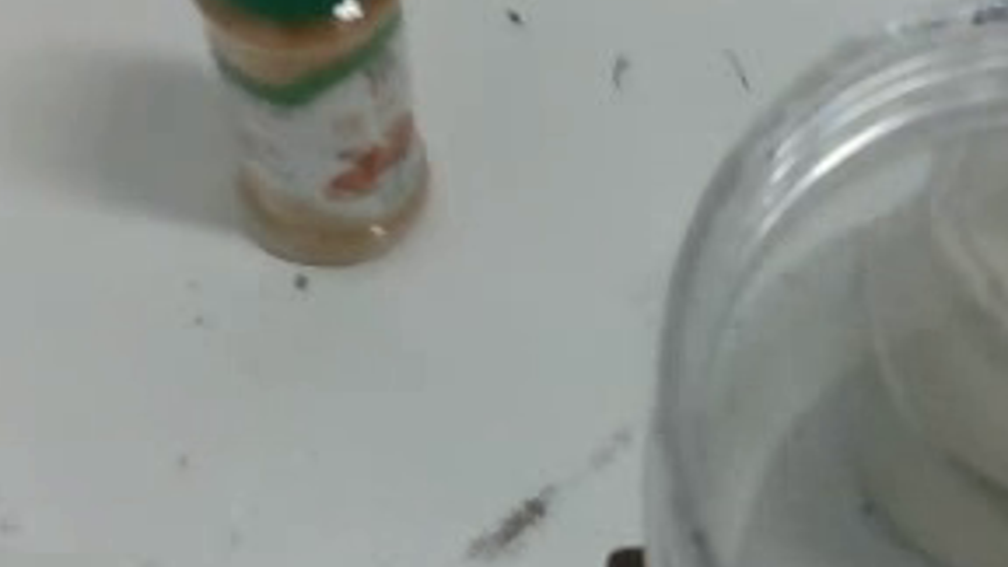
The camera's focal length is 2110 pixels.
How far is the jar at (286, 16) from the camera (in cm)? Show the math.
Physical span ≈ 3.3 cm
Opposite edges: (209, 27), (400, 2)
Span in pixels = √((400 − 209)² + (27 − 2)²) = 193 px
Depth = focal length × physical span / span in pixels = 2110 × 3.3 / 193 = 36.1 cm
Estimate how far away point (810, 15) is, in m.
0.457
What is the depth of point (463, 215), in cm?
43.0
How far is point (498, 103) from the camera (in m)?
0.444
